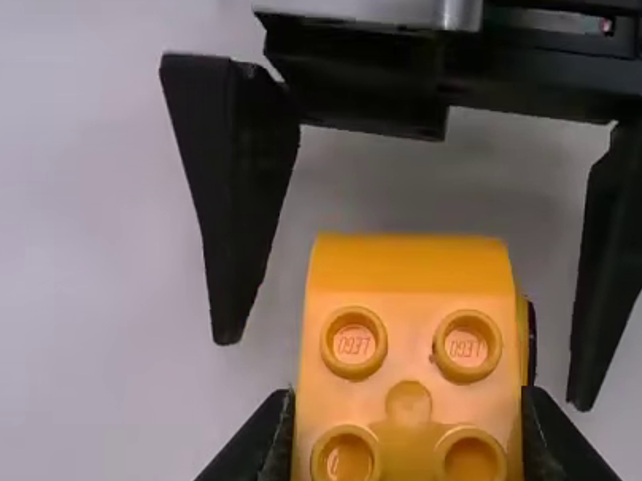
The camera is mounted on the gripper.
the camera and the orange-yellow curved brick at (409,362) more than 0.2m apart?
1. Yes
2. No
2

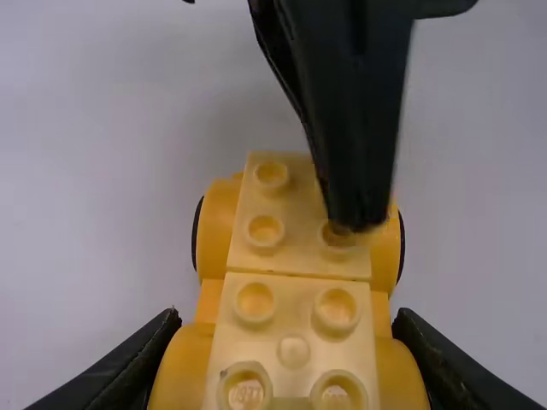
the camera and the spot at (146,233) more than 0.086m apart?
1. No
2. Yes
2

